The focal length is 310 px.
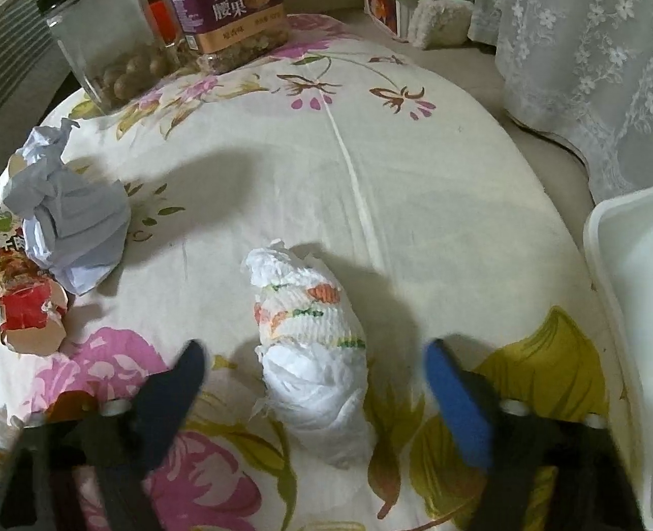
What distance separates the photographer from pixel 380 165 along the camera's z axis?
0.161m

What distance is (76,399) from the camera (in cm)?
10.6

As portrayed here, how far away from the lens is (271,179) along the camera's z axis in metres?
0.164

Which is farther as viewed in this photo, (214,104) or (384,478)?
(214,104)

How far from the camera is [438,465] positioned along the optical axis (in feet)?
0.321

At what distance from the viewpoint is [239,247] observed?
148 millimetres

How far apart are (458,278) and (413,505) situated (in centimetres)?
9.8

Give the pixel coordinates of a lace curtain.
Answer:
(621, 32)

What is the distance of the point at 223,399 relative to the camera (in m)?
0.117

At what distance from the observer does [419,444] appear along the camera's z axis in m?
0.102

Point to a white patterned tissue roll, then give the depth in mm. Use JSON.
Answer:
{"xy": [310, 336], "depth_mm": 98}

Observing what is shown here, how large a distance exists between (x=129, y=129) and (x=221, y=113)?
90 millimetres

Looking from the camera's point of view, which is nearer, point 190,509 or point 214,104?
point 190,509

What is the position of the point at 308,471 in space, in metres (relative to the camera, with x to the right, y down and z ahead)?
(-0.006, 0.079, 0.102)

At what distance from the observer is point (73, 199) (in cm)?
12.2

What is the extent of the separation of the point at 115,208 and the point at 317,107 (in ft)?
0.463

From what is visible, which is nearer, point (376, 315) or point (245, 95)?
point (376, 315)

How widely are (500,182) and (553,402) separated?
0.116m

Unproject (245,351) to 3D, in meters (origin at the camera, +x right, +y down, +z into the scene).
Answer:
(-0.034, 0.036, 0.126)
